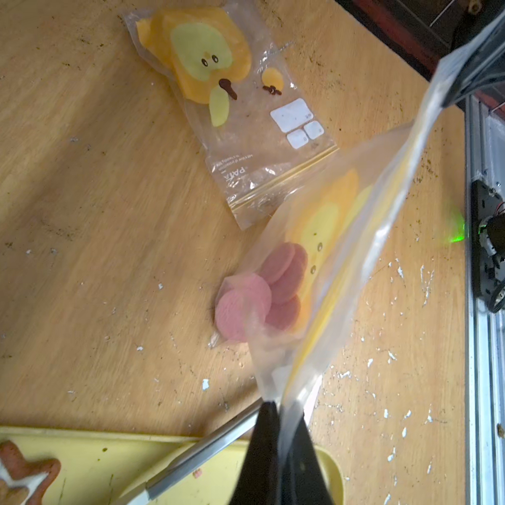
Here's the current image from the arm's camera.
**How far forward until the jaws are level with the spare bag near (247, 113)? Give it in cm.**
~28.5 cm

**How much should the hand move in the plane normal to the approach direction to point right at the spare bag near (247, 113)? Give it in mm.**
left by 31 mm, up by 77 mm

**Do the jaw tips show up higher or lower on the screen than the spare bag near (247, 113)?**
lower

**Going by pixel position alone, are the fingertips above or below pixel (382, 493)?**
above

